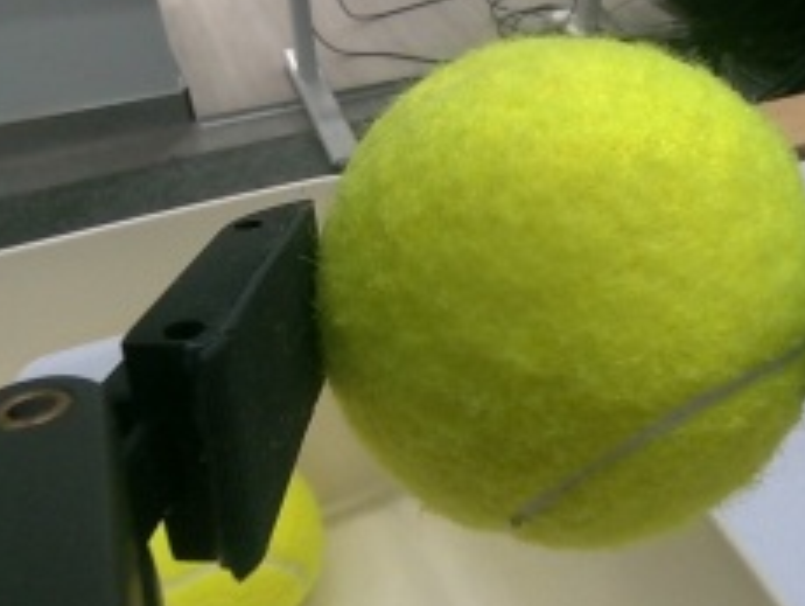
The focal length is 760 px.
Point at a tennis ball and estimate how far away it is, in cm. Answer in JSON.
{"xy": [572, 274], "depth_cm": 8.8}
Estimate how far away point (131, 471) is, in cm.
7.4
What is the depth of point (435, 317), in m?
0.09
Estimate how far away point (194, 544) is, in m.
0.08
